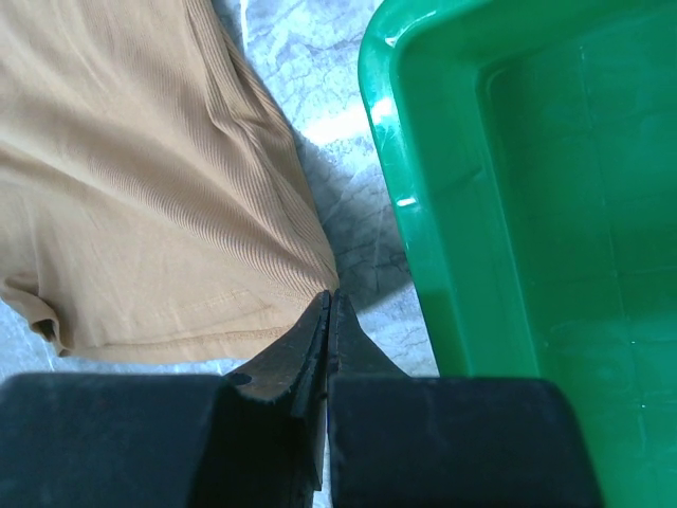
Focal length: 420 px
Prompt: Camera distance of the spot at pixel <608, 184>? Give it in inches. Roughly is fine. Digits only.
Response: 5

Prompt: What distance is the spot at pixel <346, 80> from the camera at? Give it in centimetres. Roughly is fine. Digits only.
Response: 17

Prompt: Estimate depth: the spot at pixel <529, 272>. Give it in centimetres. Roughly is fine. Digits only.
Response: 16

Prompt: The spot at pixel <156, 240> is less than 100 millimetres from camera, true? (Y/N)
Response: N

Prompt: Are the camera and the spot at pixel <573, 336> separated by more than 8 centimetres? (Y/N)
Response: Y

